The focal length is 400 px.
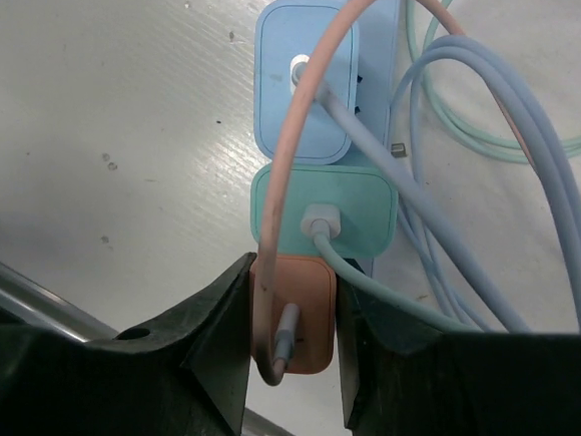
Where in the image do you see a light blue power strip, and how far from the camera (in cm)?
(375, 33), 12.4 cm

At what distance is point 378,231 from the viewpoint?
0.101 metres

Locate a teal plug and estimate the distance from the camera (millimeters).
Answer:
[326,208], 100 millimeters

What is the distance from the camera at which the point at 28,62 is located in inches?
6.62

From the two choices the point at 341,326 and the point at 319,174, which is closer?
the point at 341,326

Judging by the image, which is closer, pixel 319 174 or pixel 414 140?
pixel 319 174

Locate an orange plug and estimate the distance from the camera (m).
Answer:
(304, 308), 0.091 m

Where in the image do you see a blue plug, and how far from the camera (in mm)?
(328, 99), 88 mm

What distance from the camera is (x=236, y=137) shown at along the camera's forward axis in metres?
0.167

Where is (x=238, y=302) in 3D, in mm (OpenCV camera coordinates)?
(-12, 20, 95)

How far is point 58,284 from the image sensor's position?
0.200m

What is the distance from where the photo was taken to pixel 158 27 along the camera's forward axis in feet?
0.517

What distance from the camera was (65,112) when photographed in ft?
0.567

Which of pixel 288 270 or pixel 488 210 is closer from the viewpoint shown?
pixel 288 270

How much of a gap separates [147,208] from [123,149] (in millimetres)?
28

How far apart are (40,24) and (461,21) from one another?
0.168m

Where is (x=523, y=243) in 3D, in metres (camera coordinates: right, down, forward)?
(0.102, 0.011, 0.167)

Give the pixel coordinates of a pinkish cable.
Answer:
(282, 173)

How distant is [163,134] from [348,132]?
10.7 centimetres

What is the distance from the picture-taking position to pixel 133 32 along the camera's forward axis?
159mm

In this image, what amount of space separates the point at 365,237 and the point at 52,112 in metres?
0.151

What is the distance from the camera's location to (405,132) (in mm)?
157
